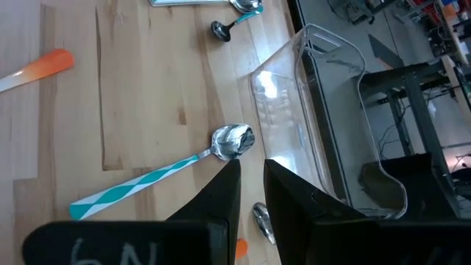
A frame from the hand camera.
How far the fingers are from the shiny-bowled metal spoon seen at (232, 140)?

16.7 centimeters

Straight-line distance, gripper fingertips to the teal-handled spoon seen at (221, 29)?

27.8 centimeters

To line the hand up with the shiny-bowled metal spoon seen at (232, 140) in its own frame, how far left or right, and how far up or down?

Left by 1.2 centimeters / down by 5.1 centimeters

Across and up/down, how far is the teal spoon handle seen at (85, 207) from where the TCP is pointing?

Left by 12.5 centimeters / down by 6.4 centimeters

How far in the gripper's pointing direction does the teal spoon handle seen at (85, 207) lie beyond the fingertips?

5.5 centimeters

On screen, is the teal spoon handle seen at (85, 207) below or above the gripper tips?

Below

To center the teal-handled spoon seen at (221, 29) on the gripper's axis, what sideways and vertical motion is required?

Left by 2.9 centimeters / up by 7.0 centimeters

